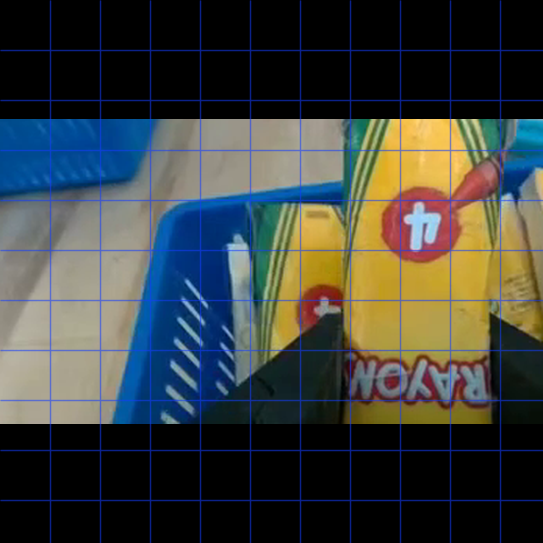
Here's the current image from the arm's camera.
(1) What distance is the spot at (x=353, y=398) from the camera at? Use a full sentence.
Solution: The range from the camera to the spot at (x=353, y=398) is 8.4 cm.
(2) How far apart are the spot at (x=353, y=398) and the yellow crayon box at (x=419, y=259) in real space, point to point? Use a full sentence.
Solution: A string stretched from the spot at (x=353, y=398) to the yellow crayon box at (x=419, y=259) would measure 2.6 cm.
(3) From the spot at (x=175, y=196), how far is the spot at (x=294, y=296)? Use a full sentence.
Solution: The spot at (x=175, y=196) and the spot at (x=294, y=296) sit about 15.4 cm from each other.
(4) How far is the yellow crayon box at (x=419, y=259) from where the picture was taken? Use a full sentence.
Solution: The range from the camera to the yellow crayon box at (x=419, y=259) is 8.5 cm.
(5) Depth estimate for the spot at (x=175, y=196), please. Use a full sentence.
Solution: In camera coordinates, the spot at (x=175, y=196) has a depth of 26.6 cm.
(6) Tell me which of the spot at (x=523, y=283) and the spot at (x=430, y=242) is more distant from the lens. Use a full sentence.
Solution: Of the spot at (x=523, y=283) and the spot at (x=430, y=242), the one with the larger depth is the spot at (x=523, y=283).
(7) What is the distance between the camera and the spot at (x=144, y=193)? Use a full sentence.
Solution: The spot at (x=144, y=193) is at a depth of 27.3 cm.
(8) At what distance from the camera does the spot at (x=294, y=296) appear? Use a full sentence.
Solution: The spot at (x=294, y=296) sits 12.8 cm from the camera.
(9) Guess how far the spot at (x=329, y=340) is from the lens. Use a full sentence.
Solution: Along the camera's viewing axis, the spot at (x=329, y=340) is 9.0 cm out.
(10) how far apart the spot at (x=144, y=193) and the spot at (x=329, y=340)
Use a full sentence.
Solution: The segment joining the spot at (x=144, y=193) and the spot at (x=329, y=340) has a length of 20.5 cm.
